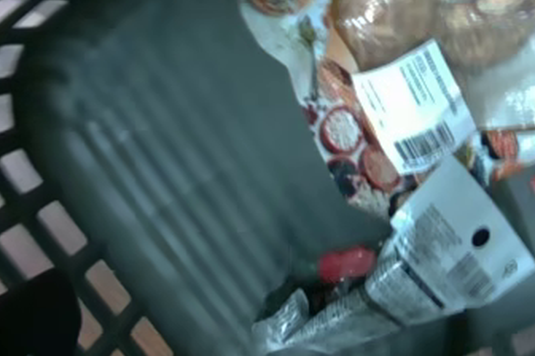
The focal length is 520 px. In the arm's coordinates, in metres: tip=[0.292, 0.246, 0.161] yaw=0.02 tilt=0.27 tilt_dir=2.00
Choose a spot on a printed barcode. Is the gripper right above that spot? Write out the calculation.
Printed barcode: pixel (468, 278)
Spot straight below the gripper: (370, 132)
Offset right in the image: about 0.046 m
Offset up in the image: about -0.070 m
Image right, in the arm's axes = (cos(yaw), sin(yaw)) = (cos(0.02), sin(0.02)) = (1.000, 0.020)
Image up, in the arm's axes = (-sin(yaw), cos(yaw)) = (-0.020, 1.000)
Move = offset right * image right + offset up * image up = 0.046 * (1.000, 0.020) + (-0.070) * (-0.020, 1.000) = (0.047, -0.069) m
Goal = tip + move = (0.292, 0.246) + (0.047, -0.069) = (0.339, 0.177) m
Distance to move = sqrt(0.047^2 + (-0.069)^2) = 0.083 m
Lined up (within 0.02 m)? 0.083 >= 0.02, so no
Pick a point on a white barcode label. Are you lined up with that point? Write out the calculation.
White barcode label: pixel (408, 92)
Spot straight below the gripper: (370, 132)
Offset right in the image: about 0.014 m
Offset up in the image: about 0.017 m
Image right, in the arm's axes = (cos(yaw), sin(yaw)) = (cos(0.02), sin(0.02)) = (1.000, 0.020)
Image up, in the arm's axes = (-sin(yaw), cos(yaw)) = (-0.020, 1.000)
Move = offset right * image right + offset up * image up = 0.014 * (1.000, 0.020) + 0.017 * (-0.020, 1.000) = (0.014, 0.017) m
Goal = tip + move = (0.292, 0.246) + (0.014, 0.017) = (0.306, 0.263) m
Distance to move = sqrt(0.014^2 + 0.017^2) = 0.022 m
Lined up (within 0.02 m)? 0.022 >= 0.02, so no
